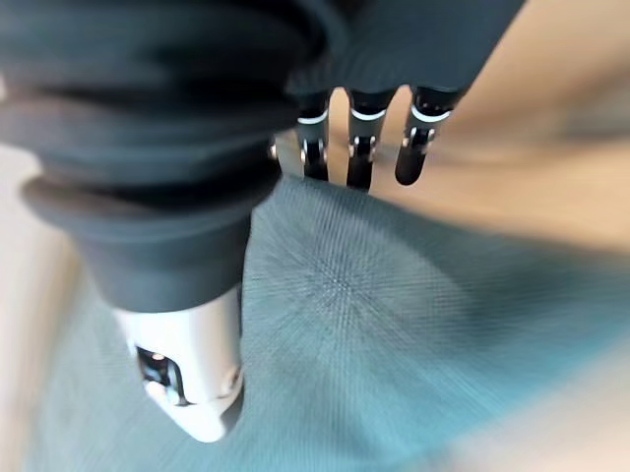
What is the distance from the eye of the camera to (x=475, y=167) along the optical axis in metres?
0.181

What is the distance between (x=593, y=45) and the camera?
142 millimetres

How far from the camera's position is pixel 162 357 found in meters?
0.065

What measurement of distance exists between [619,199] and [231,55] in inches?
7.15

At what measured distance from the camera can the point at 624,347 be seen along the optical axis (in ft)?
0.436

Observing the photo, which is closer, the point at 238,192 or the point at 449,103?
the point at 238,192

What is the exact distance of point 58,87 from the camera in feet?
0.137

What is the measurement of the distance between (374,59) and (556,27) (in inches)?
5.99

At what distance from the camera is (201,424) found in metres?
0.080

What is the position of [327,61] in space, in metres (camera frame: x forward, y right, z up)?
(0.066, 0.006, 0.040)

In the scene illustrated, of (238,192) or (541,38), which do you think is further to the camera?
(541,38)

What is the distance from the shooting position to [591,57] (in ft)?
0.471

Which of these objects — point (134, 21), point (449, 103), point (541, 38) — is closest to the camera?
point (134, 21)

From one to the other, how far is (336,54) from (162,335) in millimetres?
67

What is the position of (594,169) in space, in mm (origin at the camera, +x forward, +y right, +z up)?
(148, 141, 40)

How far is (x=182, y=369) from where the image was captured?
68 mm

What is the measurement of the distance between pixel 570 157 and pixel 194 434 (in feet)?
0.674

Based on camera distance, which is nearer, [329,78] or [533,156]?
[329,78]

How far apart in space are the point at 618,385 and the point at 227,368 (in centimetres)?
15.8

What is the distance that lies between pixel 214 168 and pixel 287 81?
0.027 m

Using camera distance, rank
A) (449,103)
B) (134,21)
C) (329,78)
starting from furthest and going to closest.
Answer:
(449,103)
(329,78)
(134,21)

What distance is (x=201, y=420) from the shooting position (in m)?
0.078

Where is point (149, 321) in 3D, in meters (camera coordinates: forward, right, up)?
(0.060, -0.029, -0.013)
